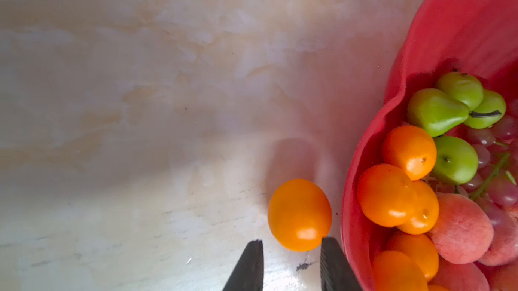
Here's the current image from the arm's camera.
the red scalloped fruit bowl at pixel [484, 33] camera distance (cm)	17.9
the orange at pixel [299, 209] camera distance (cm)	11.9
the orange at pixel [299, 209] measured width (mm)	32
